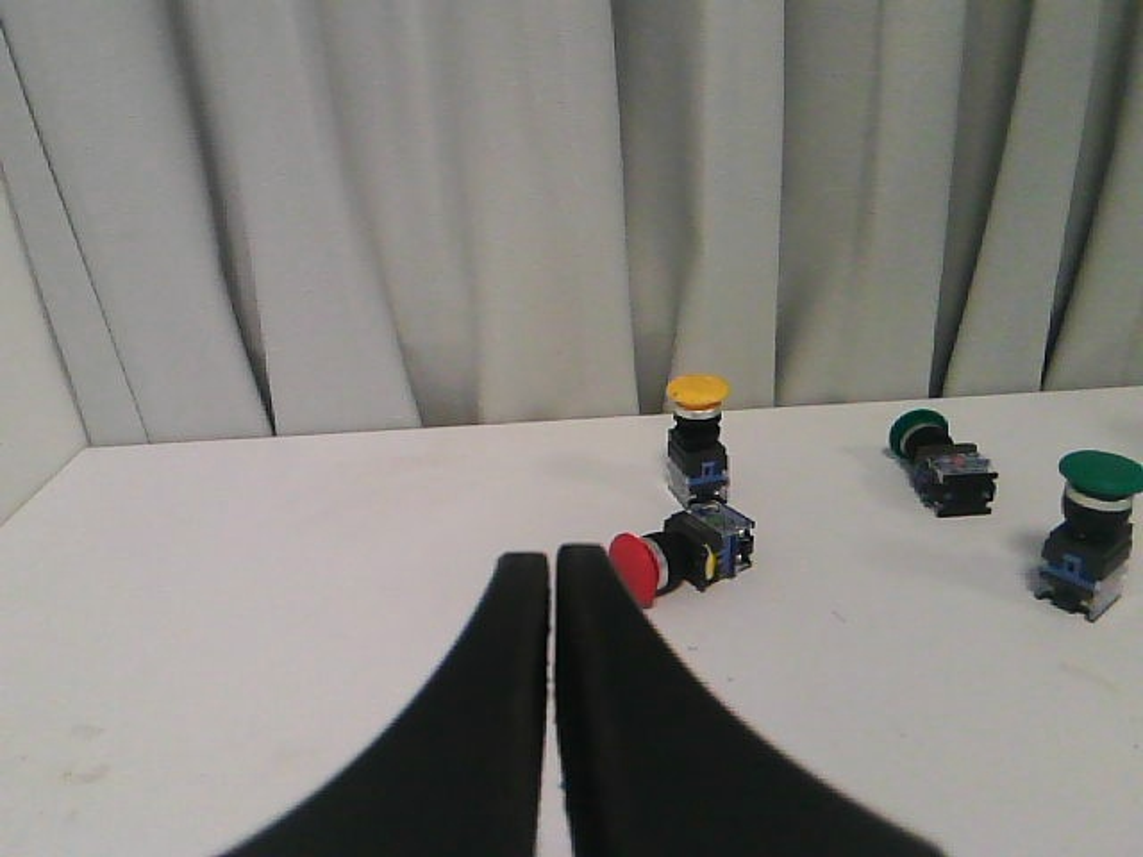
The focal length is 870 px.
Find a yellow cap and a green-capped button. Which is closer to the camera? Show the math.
Yellow cap: pixel (692, 391), depth ~ 53.4 cm
Green-capped button: pixel (1097, 474), depth ~ 42.1 cm
Compare the depths: 42.1 < 53.4
Answer: green-capped button
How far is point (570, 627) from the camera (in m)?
0.096
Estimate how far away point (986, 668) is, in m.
0.411
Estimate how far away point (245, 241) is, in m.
0.630
